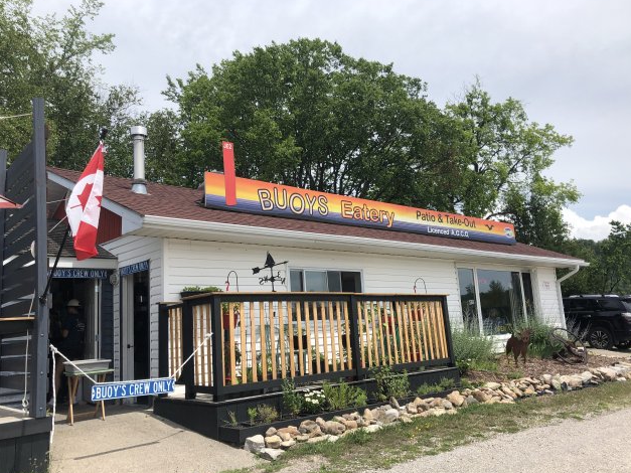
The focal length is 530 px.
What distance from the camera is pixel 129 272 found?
9198 millimetres

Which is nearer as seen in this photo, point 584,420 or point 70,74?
point 584,420

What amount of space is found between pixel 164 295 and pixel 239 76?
2304 cm

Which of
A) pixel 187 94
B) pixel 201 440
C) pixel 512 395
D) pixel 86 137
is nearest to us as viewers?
pixel 201 440

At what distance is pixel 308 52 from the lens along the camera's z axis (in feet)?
100

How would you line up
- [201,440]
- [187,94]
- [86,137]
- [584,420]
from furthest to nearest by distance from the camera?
[187,94]
[86,137]
[584,420]
[201,440]

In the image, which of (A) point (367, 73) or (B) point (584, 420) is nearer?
(B) point (584, 420)

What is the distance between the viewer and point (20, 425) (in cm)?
456

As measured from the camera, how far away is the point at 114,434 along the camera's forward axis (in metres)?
6.18

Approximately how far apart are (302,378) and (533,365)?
21.1 ft

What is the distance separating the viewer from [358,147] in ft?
100

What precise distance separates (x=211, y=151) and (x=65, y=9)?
10.3 meters

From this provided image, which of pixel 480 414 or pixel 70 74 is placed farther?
pixel 70 74

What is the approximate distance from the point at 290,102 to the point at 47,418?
2669 cm

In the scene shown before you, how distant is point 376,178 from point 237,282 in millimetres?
22563

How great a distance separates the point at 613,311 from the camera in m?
16.9

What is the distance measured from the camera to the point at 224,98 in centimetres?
2845

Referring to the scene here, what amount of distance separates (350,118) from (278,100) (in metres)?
4.21

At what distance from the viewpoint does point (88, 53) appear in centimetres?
2791

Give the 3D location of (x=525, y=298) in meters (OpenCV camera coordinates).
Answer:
(6.51, 1.91, 16.22)

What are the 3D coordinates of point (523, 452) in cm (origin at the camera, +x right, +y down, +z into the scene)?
(216, 223, 541)

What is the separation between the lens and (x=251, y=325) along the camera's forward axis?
6401 millimetres

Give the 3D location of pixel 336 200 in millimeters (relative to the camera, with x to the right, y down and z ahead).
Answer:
(509, -861, 12663)
